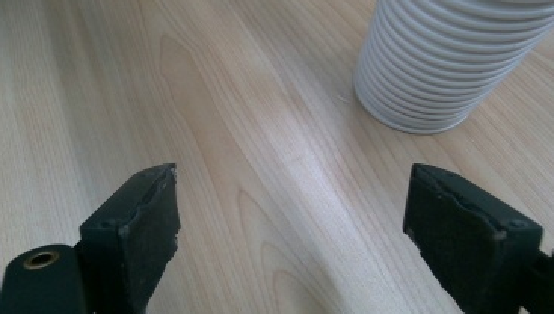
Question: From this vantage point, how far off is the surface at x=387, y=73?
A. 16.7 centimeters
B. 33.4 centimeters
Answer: A

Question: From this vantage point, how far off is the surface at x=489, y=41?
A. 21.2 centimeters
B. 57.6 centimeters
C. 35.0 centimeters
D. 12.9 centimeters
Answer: D

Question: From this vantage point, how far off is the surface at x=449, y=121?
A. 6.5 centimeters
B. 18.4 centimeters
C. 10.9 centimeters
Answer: B

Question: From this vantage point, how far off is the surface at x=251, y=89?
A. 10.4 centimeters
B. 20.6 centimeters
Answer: B

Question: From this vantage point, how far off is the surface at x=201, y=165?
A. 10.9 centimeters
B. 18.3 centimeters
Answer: B

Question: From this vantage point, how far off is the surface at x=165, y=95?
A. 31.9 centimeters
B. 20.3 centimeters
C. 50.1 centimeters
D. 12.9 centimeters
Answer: B

